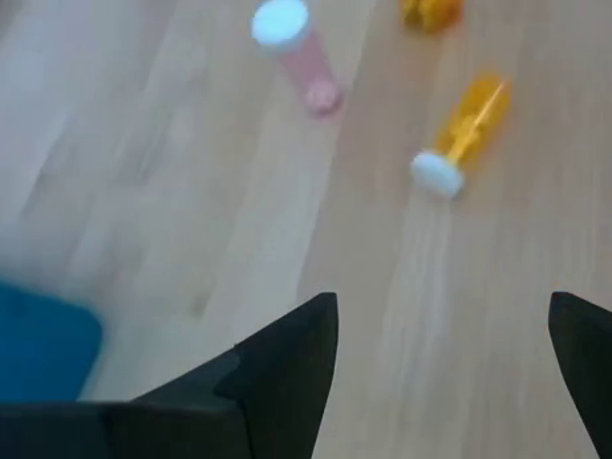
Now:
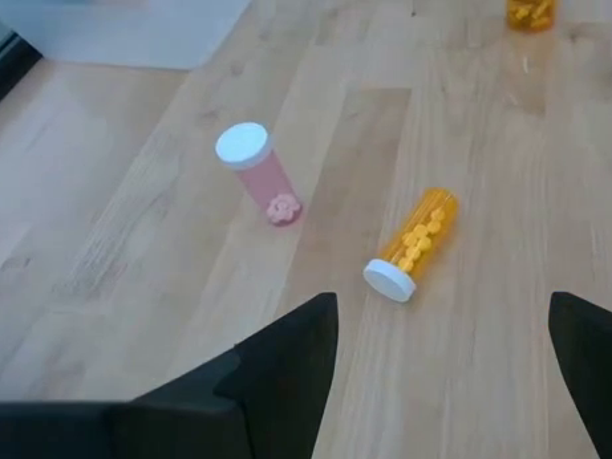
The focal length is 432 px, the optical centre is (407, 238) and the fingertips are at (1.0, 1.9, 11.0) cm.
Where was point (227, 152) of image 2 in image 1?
[264, 32]
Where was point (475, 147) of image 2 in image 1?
[532, 24]
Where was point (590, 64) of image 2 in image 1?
out of view
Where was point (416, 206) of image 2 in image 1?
[464, 95]
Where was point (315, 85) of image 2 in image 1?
out of view
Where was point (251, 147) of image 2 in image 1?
[290, 27]
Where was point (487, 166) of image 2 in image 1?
[544, 48]
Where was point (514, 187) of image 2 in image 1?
[573, 73]
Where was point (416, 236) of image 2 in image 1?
[464, 130]
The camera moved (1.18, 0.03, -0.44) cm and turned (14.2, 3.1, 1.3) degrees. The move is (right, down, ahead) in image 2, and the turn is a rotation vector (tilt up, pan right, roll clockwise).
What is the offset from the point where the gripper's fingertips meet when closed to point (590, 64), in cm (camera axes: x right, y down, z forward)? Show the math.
Match in image 1: out of view, so can't triangulate
Depth ≈ 30.2 cm
Right of the camera ≈ 12.9 cm
Down from the camera ≈ -12.3 cm
Offset = (right, down, depth) − fingertips = (12.9, -12.3, 30.2) − (1.0, 1.9, 11.0) = (11.9, -14.2, 19.2) cm
Is that point where the fingertips would close? no
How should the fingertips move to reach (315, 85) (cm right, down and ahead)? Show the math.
Match in image 1: out of view, so can't triangulate
Depth ≈ 32.2 cm
Right of the camera = (x − centre x) × depth ÷ focal length = (315 − 407) × 32.2 ÷ 432 = -6.9 cm
Down from the camera = (y − centre y) × depth ÷ focal length = (85 − 238) × 32.2 ÷ 432 = -11.4 cm
Offset = (right, down, depth) − fingertips = (-6.9, -11.4, 32.2) − (1.0, 1.9, 11.0) = (-7.9, -13.3, 21.2) cm
Is that point where the fingertips would close? no
